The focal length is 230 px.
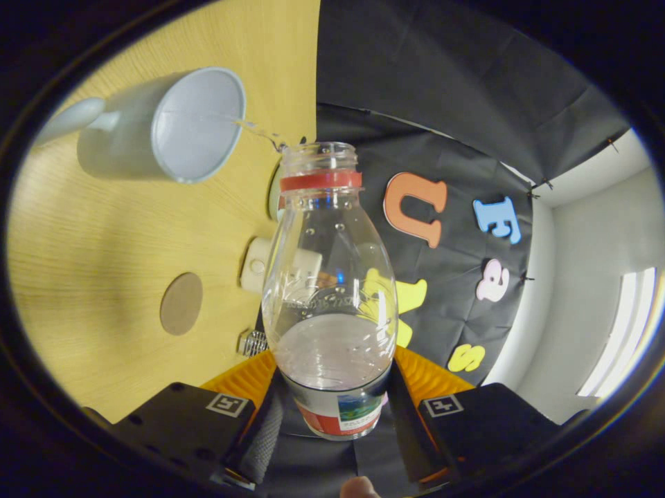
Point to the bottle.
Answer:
(330, 290)

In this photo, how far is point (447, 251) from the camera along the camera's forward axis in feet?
3.132

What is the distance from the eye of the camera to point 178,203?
236 millimetres

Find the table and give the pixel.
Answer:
(95, 263)

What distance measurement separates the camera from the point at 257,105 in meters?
0.341

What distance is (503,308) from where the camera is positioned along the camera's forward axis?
1030 mm

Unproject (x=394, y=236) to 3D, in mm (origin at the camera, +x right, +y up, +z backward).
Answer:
(252, 58, -902)

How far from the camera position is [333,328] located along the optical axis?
8.5cm

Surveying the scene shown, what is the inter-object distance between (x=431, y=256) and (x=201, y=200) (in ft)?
2.981

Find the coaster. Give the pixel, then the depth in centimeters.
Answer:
(180, 303), 26.1 centimeters

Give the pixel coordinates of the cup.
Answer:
(164, 127)

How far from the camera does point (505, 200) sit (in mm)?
1073

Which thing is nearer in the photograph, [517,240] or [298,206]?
[298,206]

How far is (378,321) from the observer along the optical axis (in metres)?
0.089

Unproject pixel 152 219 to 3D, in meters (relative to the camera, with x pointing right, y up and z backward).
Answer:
(-0.202, 0.040, -0.194)

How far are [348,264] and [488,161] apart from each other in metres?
1.446

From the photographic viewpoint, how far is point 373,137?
0.923m

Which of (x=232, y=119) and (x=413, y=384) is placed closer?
(x=413, y=384)

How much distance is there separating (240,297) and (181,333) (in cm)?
22.8

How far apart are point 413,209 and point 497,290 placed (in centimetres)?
74.6

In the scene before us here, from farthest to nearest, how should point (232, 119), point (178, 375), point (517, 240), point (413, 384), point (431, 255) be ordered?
point (517, 240) > point (431, 255) > point (178, 375) > point (232, 119) > point (413, 384)
